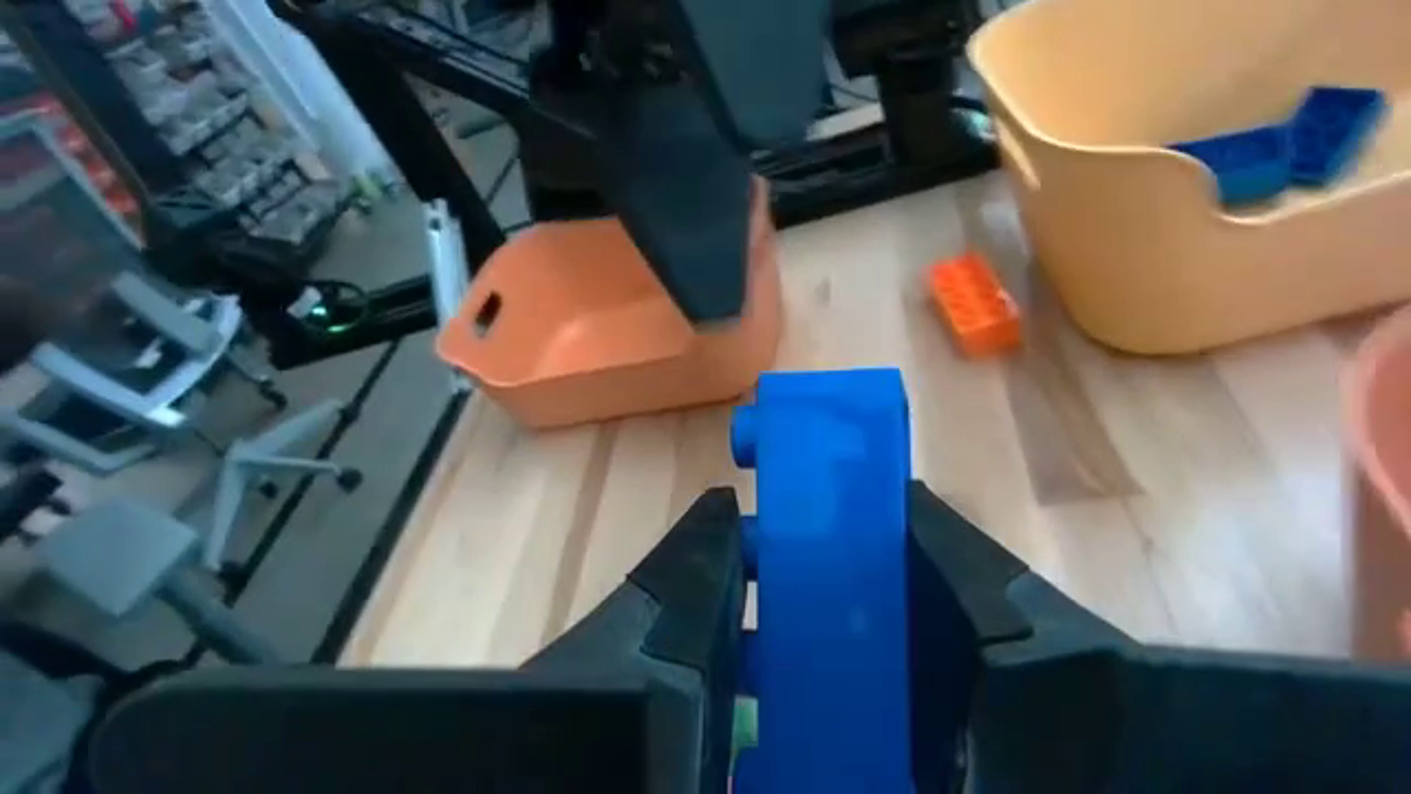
(1) If the gripper always grabs whichever remaining object is closest to the camera, would it grab the blue block located at (821, 433) later than the orange block located at (977, 307)?
Solution: no
(2) If a depth map placed the orange block located at (977, 307) at the distance where the blue block located at (821, 433) really is, would the mapped distance for the orange block located at (977, 307) be too high or too low?
Solution: too low
